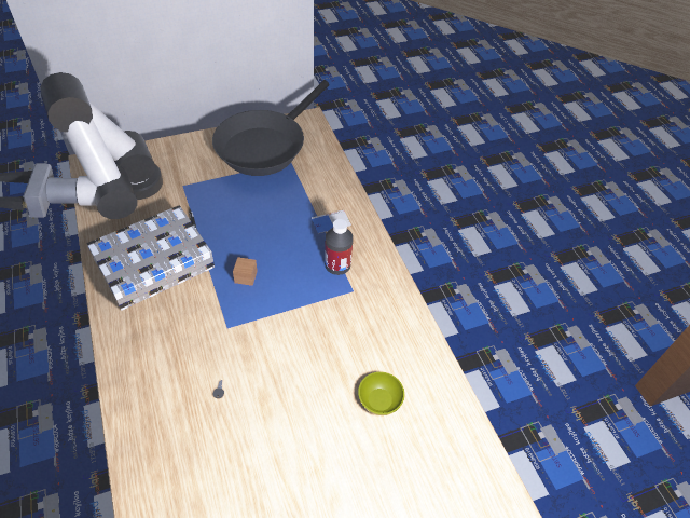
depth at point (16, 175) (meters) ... 1.36
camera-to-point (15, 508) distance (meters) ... 1.69
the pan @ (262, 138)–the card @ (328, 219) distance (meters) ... 0.34
